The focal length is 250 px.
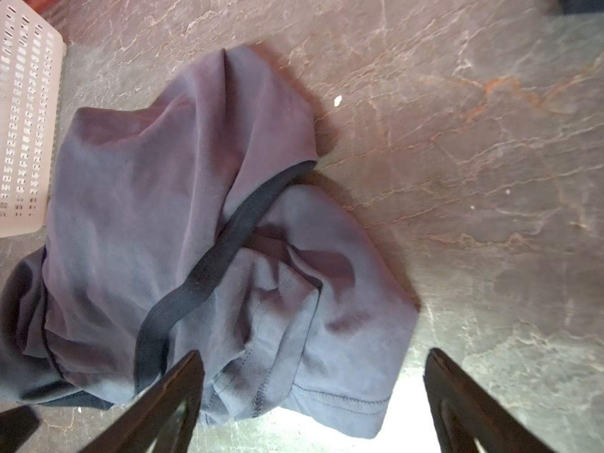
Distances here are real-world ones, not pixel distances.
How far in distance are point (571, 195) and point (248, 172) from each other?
0.176 m

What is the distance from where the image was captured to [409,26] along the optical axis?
16.6cm

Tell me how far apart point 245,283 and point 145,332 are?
0.073 metres

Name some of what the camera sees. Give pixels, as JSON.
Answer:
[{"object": "white perforated basket", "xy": [3, 117]}]

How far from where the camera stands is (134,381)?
18.5cm

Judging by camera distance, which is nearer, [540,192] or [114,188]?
[540,192]

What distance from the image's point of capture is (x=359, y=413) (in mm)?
156

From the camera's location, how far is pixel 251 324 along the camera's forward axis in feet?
0.535

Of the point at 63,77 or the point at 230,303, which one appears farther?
the point at 63,77

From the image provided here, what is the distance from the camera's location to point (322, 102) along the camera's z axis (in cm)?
19.3

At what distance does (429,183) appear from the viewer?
15.5cm

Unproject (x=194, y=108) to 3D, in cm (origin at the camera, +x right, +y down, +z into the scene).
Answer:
(-7.8, -8.0, 18.6)

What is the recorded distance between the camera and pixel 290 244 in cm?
17.7

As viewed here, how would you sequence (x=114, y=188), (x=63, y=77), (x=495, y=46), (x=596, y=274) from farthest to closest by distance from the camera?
(x=63, y=77) > (x=114, y=188) > (x=495, y=46) > (x=596, y=274)

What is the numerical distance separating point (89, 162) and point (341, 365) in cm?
22.2

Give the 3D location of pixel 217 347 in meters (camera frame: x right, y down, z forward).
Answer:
(-0.052, 0.070, 0.160)

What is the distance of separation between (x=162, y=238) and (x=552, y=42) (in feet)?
0.830

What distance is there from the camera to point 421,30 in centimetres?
16.2
